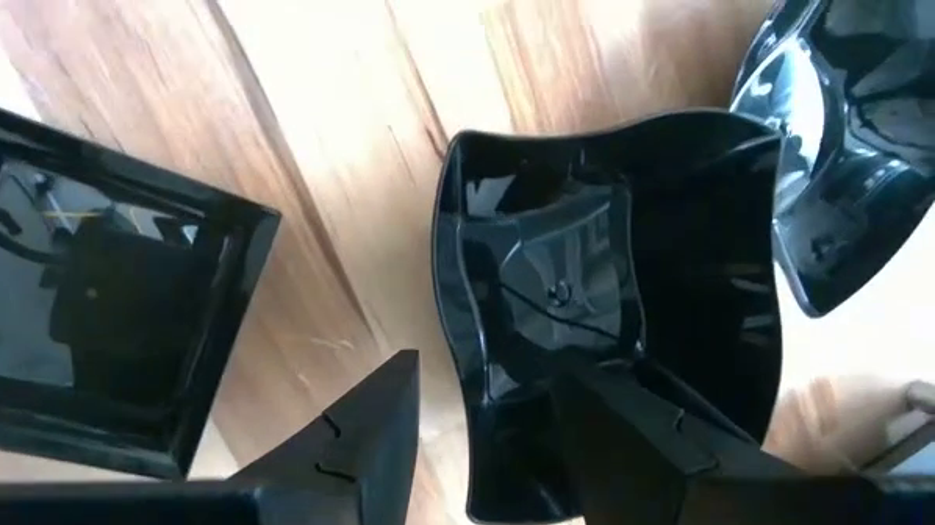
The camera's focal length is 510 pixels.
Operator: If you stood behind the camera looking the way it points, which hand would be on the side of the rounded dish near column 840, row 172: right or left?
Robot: right
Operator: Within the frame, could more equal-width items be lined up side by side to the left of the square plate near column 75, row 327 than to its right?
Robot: no
